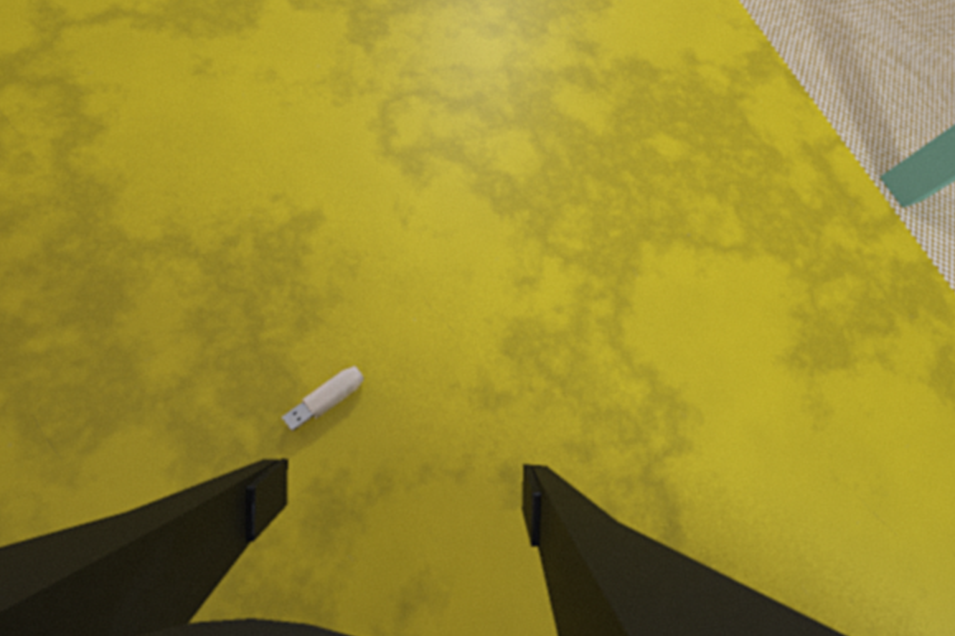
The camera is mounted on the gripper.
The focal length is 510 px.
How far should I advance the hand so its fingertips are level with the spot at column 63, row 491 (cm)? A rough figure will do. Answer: 7 cm
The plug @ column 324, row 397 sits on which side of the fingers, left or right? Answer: left
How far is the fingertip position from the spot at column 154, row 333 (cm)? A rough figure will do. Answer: 18 cm
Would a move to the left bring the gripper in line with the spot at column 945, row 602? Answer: no
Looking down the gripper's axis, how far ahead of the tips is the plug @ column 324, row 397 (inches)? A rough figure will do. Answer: 4 in
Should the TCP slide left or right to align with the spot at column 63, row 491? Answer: left
